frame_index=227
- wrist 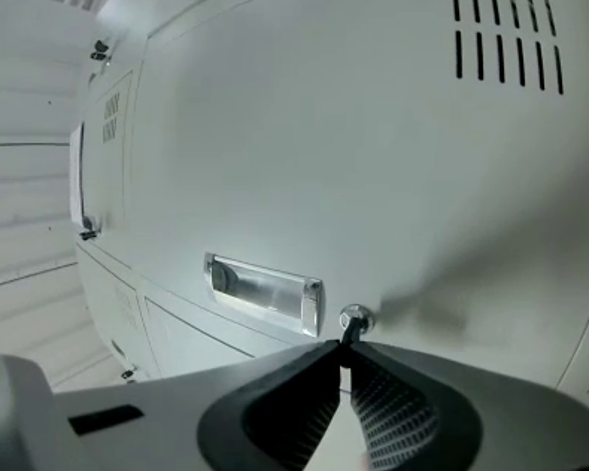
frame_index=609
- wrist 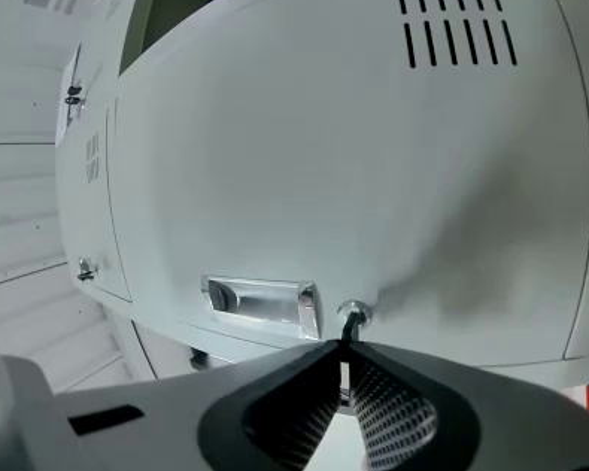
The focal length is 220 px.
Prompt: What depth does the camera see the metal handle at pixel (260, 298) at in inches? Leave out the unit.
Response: 6.5

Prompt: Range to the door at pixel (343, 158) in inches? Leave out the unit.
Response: 4.6

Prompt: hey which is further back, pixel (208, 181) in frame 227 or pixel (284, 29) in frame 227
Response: pixel (208, 181) in frame 227

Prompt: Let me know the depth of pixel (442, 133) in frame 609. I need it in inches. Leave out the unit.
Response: 3.6

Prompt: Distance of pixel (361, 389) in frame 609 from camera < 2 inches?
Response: No.

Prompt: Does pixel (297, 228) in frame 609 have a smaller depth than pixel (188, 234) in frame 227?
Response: Yes.

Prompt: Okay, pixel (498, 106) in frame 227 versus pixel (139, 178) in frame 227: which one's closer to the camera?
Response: pixel (498, 106) in frame 227

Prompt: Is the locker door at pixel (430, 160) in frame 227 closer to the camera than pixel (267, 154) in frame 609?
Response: Yes.

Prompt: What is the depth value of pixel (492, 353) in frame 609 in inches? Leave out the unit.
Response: 3.7

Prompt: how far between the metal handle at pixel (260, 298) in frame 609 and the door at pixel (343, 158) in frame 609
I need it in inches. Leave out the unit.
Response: 4.5

